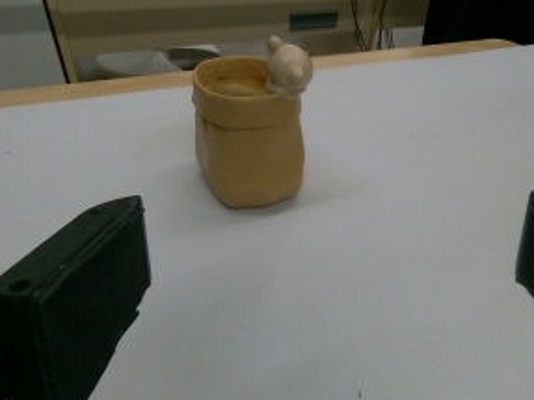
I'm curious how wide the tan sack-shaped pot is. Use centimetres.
About 6.9cm
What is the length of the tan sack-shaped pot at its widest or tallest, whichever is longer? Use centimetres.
About 10.8cm
